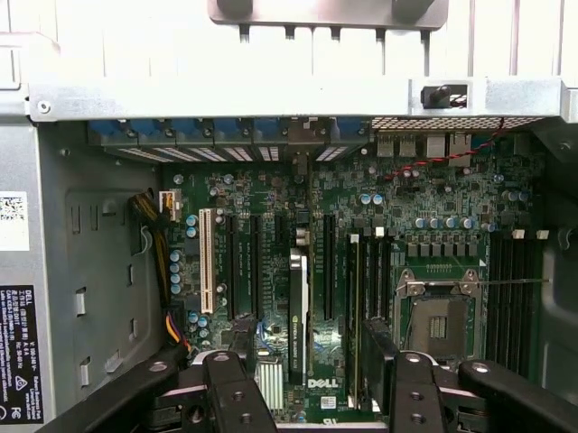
Give the depth of the spot at (x=230, y=189) relative to the camera. Measure in centimeters. Tell me briefly.
Answer: 29.8 centimetres, roughly.
What depth would a depth sensor at the camera report for the spot at (x=184, y=208) (centimeters)? Tell me briefly.
Answer: Looks like 29.8 centimetres.
Estimate depth: the spot at (x=331, y=363). Measure in centimeters. Answer in a sentence.
Answer: It's 31.0 centimetres away.
closer to camera: the spot at (x=284, y=131) or the spot at (x=548, y=222)? Tell me briefly.
Answer: The spot at (x=284, y=131), I think.
How far away does the spot at (x=293, y=290) sit from the point where this was shot (centimeters)? Tell me briefly.
Answer: Maybe 23.2 centimetres.
How far is it from the spot at (x=407, y=316) over to the spot at (x=284, y=131) (centimeters)? Tell me briefly.
Answer: approx 20.6 centimetres
